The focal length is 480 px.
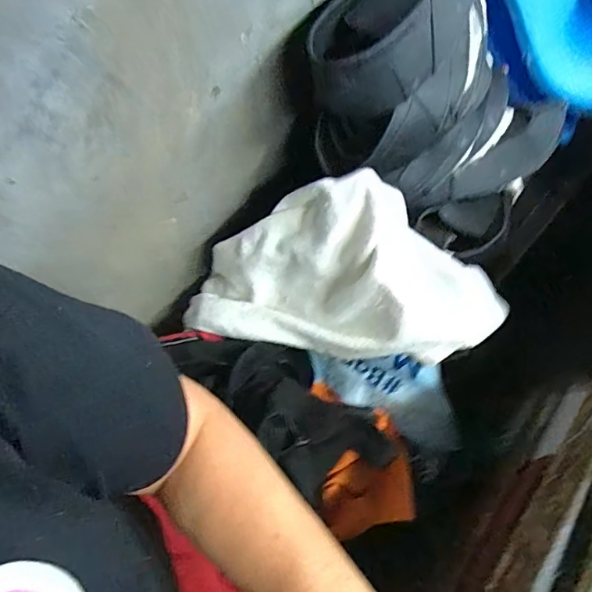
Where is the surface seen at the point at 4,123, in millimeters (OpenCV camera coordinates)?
(-223, -132, 367)

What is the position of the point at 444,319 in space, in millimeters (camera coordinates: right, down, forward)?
(163, 25, 526)

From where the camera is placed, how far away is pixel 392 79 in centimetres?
52.1

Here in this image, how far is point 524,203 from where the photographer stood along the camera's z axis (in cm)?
83.1

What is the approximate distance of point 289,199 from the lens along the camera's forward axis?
1.930ft

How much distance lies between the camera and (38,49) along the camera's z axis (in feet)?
1.161

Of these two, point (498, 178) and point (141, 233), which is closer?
point (141, 233)

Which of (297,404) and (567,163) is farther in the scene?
(567,163)

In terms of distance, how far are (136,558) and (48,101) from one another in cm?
35.0

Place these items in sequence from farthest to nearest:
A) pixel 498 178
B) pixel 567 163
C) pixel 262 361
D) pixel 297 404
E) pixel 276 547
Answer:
pixel 567 163 → pixel 498 178 → pixel 262 361 → pixel 297 404 → pixel 276 547

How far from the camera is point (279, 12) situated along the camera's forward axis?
1.719 ft

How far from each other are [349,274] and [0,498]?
424 millimetres

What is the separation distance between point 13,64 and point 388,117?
38.0 centimetres

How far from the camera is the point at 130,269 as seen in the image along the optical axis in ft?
1.920

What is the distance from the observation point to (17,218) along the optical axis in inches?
17.02

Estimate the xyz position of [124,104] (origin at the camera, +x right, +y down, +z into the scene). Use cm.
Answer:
(-16.2, -18.1, 45.4)

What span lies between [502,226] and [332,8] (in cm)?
35.7

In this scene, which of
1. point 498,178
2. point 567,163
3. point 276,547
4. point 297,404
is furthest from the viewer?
point 567,163

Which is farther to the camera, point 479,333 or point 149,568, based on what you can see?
point 479,333

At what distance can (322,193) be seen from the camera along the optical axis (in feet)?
1.796

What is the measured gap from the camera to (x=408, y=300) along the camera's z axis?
530mm

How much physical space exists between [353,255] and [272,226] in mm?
111

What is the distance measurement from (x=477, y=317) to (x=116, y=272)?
0.417 m
